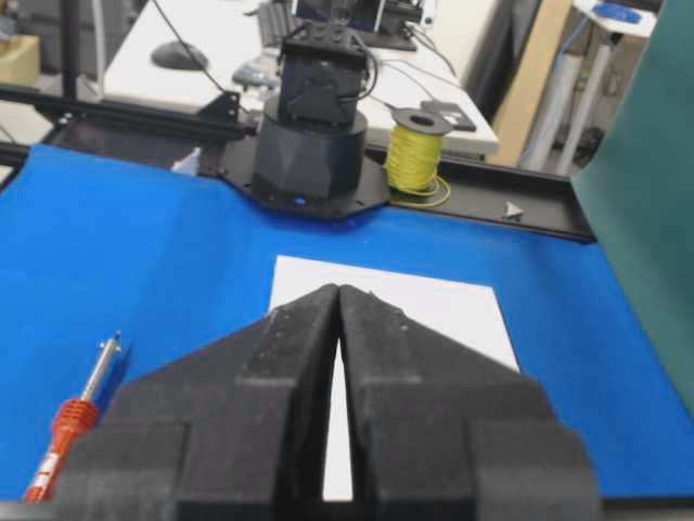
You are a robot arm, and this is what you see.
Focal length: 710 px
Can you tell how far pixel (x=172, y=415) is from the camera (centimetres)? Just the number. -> 7.8
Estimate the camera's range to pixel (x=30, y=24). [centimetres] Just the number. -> 282.6
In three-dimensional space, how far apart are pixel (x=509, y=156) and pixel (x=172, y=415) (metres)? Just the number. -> 2.412
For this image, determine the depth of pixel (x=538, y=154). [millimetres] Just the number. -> 2424
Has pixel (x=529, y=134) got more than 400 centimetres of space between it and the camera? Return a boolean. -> False
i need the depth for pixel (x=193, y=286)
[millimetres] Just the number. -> 631
